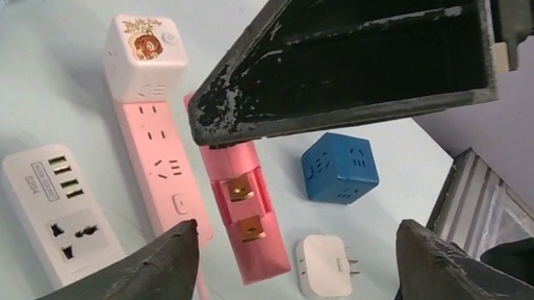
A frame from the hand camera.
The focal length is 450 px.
(1) Counting pixel columns from the left edge, does the plug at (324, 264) sit in a lower-numbered column than the pink power strip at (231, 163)?
Solution: No.
(2) If someone who confuses left with right were asked to point at the object on the right here, which would they point at, the plug or the pink power strip?
Solution: The pink power strip.
